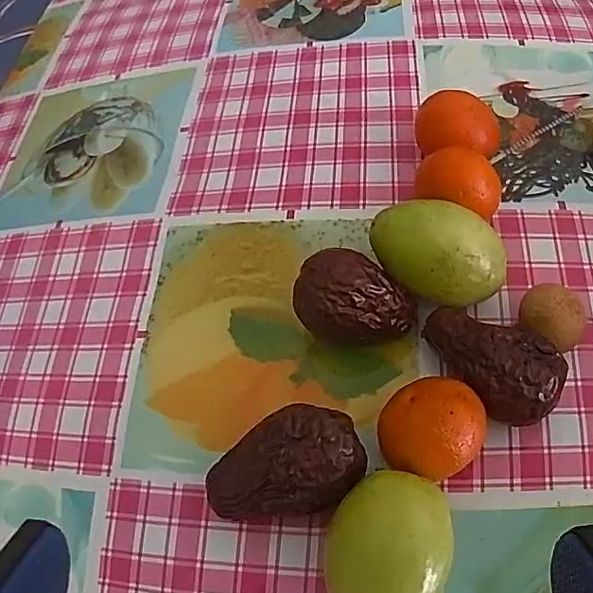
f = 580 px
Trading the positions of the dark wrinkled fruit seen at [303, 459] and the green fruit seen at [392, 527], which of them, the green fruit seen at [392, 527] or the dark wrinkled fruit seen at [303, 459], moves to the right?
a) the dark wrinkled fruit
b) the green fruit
a

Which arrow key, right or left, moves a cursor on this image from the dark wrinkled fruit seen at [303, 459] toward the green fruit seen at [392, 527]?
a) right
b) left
a

